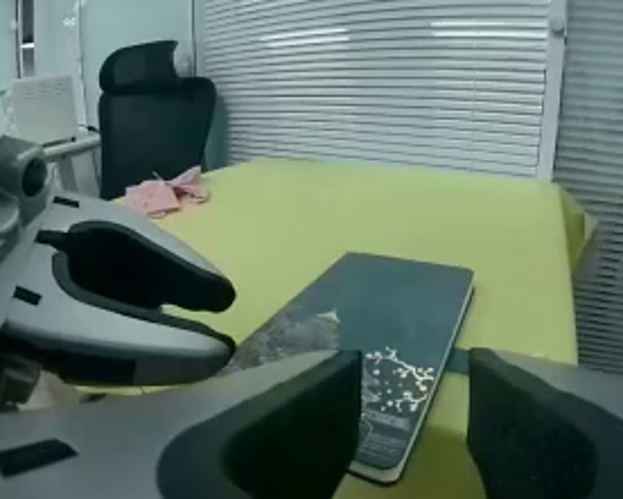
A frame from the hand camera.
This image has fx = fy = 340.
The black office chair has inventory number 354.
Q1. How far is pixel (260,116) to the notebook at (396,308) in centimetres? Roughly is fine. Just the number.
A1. 82

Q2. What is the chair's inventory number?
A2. The chair's inventory number is 354.

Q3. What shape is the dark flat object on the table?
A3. Rectangular with rounded corners

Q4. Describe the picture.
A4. Robot grippers reach over a table with a yellow-green cover holding a dark flat rectangular object and a crumpled pink cloth, with a black office chair and window blinds behind.

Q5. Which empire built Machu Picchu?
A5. Machu Picchu was built by the Inca Empire.

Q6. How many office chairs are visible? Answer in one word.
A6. One

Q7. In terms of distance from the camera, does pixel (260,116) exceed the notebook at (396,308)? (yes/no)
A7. yes

